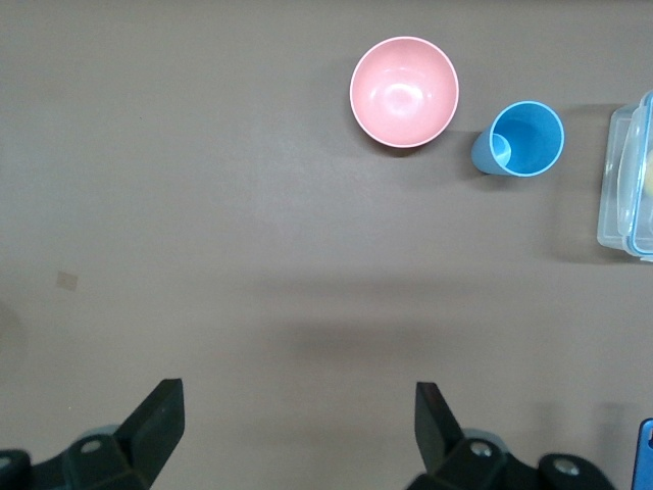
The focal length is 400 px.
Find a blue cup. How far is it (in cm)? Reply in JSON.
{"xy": [522, 143], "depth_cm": 51.9}
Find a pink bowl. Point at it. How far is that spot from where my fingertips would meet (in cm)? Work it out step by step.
Where the fingertips would meet: pixel (303, 390), depth ≈ 16.4 cm
Pink bowl: pixel (404, 81), depth ≈ 53.2 cm
Forward = object depth - fingertip depth = 53.2 - 16.4 = 36.8 cm
Right of the fingertips ≈ 11.3 cm
Down from the fingertips ≈ -28.3 cm
Total distance = sqrt(forward^2 + right^2 + down^2) = sqrt(36.8^2 + 11.3^2 + (-28.3)^2) = 47.8 cm
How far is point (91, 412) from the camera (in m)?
0.592
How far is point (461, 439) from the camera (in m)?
0.112
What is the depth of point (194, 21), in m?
0.546
